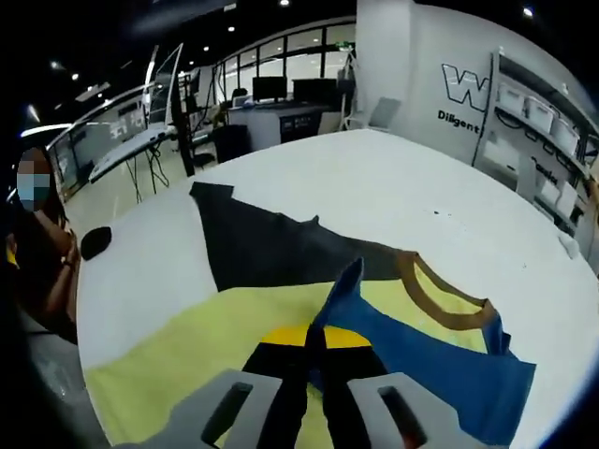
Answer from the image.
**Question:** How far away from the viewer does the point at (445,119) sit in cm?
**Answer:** 159.8

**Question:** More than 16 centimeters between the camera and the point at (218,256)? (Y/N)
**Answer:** Y

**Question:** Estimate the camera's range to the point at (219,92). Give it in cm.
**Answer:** 431.3

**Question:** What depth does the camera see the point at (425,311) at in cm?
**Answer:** 16.1

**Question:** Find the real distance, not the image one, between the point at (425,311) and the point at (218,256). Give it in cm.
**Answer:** 23.6

